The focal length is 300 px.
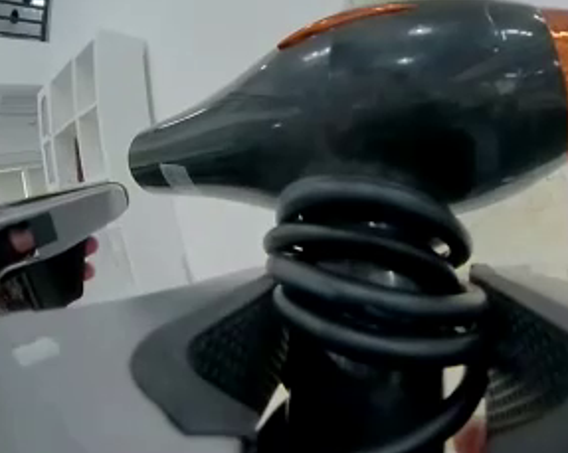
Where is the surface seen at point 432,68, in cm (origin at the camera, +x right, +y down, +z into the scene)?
(4.1, -4.4, 6.8)

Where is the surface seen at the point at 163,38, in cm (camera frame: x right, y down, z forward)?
(-59.4, -77.4, 118.5)

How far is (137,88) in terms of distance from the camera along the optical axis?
1328 mm

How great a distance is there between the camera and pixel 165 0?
3.717 ft

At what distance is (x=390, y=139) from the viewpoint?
81mm

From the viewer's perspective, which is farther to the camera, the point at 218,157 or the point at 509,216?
the point at 509,216

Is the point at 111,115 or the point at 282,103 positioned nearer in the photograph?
the point at 282,103

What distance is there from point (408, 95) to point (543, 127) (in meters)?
0.04

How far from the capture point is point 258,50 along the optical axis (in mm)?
843

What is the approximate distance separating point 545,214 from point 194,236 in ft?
4.33

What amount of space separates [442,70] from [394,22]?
23 millimetres

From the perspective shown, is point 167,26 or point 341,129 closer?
point 341,129

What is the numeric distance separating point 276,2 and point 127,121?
2.959 feet

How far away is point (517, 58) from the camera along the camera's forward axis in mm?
57

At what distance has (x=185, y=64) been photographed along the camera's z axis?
1122mm

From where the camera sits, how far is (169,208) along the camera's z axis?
1.48 metres

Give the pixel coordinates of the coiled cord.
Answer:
[373,273]

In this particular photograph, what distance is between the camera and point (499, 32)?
0.189ft
